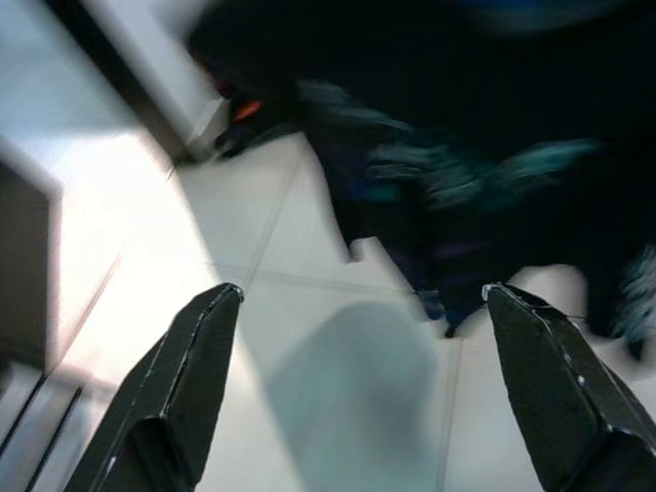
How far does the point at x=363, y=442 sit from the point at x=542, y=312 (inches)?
Somewhere around 33 in.

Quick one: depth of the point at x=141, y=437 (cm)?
The camera is 7 cm from the point at x=141, y=437.

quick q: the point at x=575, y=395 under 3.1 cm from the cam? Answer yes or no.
No.

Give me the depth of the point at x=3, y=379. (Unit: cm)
Looks like 76 cm.

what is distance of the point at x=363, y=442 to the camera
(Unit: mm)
The camera is 837 mm from the point at x=363, y=442.

